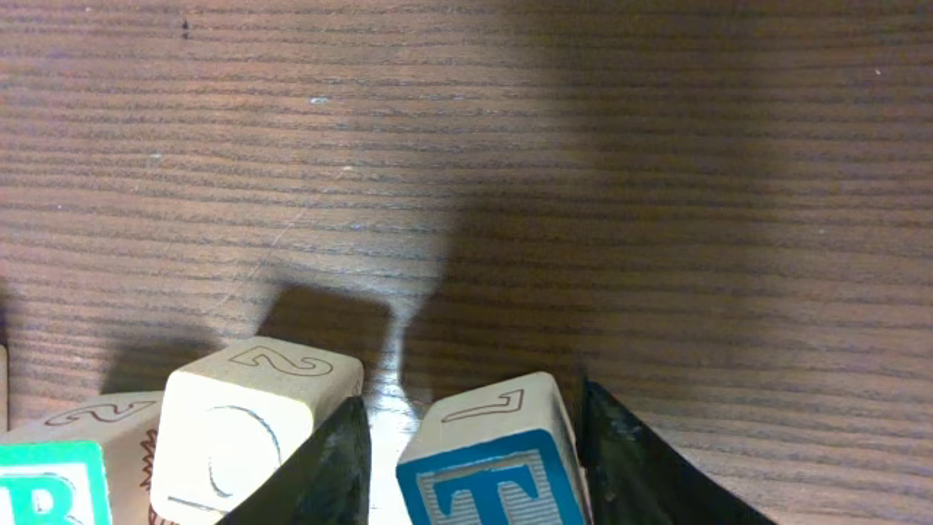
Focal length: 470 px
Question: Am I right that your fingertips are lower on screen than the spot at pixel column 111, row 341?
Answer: Yes.

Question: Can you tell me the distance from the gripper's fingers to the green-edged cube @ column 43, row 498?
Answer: The fingertips are 84mm from the green-edged cube @ column 43, row 498.

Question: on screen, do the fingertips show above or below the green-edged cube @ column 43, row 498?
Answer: In the camera image, the fingertips are above the green-edged cube @ column 43, row 498.

